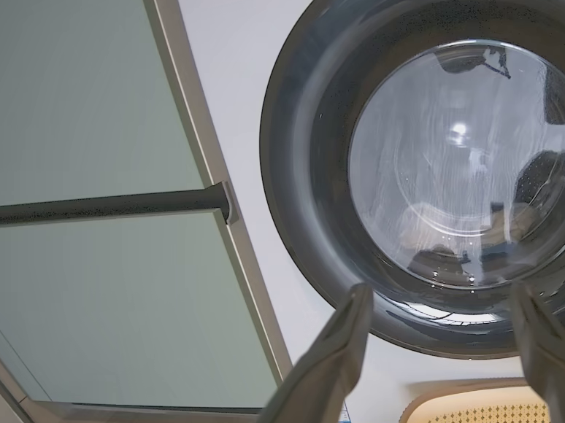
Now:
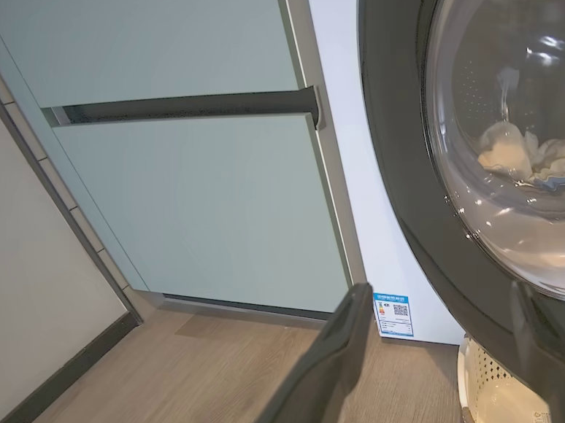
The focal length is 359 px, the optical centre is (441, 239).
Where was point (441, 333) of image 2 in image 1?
[378, 416]
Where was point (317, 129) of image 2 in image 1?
[228, 223]
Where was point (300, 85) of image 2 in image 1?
[206, 184]
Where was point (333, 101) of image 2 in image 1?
[239, 196]
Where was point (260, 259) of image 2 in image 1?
[175, 359]
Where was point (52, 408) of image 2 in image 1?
out of view
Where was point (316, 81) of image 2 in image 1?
[223, 178]
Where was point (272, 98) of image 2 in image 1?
[177, 196]
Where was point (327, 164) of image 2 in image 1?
[240, 256]
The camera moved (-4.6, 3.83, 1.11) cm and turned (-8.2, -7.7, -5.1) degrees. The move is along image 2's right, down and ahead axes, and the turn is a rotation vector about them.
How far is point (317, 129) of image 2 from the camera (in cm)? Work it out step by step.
Same point in image 1: (228, 223)
Lens distortion: small
Corrected for the turn = (228, 223) rotated by (8.2, 7.7, 5.1) degrees = (290, 158)
Disparity in y = 158 − 129 = 29 px
Pixels from centre = 158 − 239 = -81 px
Depth = (focal length × move down − pixels from centre × move ahead) ÷ disparity = (359 × 3.83 − (-81) × 1.11) ÷ 29 = (1374.97 − (-89.91)) ÷ 29 = 1464.88 ÷ 29 = 50.5 cm
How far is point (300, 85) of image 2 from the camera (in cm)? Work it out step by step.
Same point in image 1: (206, 184)
Lens distortion: small
Corrected for the turn = (206, 184) rotated by (8.2, 7.7, 5.1) degrees = (271, 118)
Disparity in y = 118 − 85 = 33 px
Pixels from centre = 118 − 239 = -121 px
Depth = (focal length × move down − pixels from centre × move ahead) ÷ disparity = (359 × 3.83 − (-121) × 1.11) ÷ 33 = (1374.97 − (-134.31)) ÷ 33 = 1509.28 ÷ 33 = 45.7 cm
